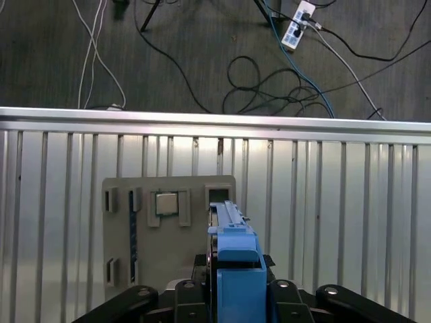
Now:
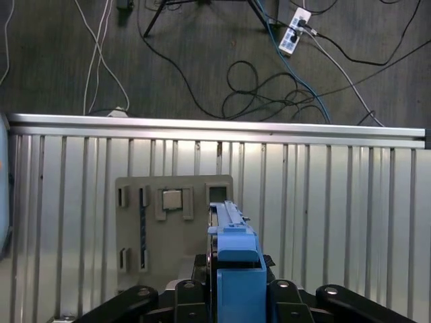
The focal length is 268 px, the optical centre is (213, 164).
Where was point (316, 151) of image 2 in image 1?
[330, 148]
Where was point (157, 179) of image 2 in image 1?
[149, 180]
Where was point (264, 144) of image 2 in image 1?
[271, 140]
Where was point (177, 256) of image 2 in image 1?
[172, 268]
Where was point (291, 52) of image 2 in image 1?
[294, 47]
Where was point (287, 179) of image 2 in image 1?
[297, 180]
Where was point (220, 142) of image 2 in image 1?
[221, 138]
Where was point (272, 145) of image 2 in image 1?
[280, 142]
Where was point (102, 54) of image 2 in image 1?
[97, 49]
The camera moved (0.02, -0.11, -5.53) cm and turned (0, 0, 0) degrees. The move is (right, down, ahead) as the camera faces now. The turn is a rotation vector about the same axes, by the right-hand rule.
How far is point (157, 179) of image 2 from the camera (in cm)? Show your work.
Same point in image 1: (149, 180)
Lens distortion: small
Corrected for the turn = (149, 180) rotated by (0, 0, 0) degrees = (149, 180)
Parallax in x = 149 - 157 = -8 px, too small to triangulate
Depth ~ 47.3 cm
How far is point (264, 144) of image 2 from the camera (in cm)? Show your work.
Same point in image 1: (271, 140)
Lens distortion: small
Corrected for the turn = (271, 140) rotated by (0, 0, 0) degrees = (271, 140)
Parallax in x = 271 - 264 = 7 px, too small to triangulate
Depth ~ 49.2 cm
